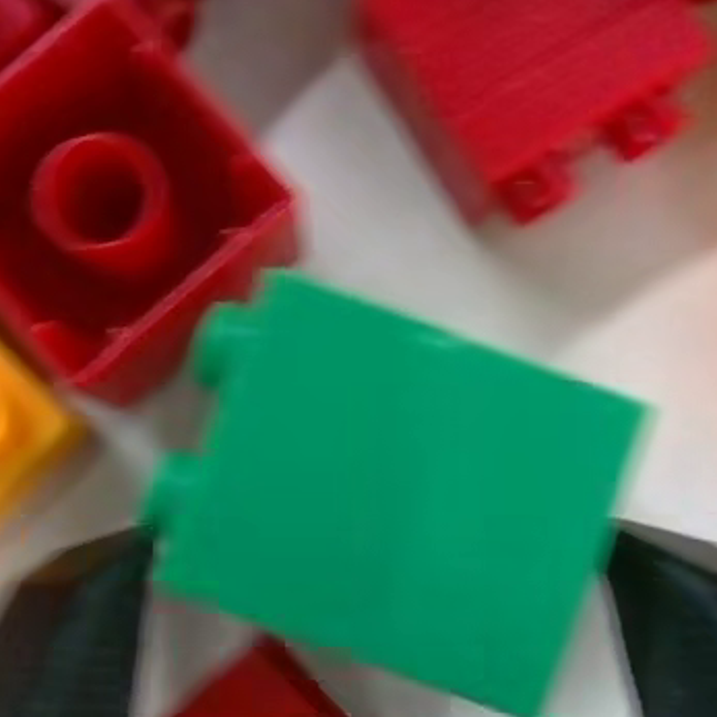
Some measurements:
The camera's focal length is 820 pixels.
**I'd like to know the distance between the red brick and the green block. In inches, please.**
2

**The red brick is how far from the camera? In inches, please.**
4

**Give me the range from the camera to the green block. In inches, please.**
3

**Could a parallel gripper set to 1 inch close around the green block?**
No.

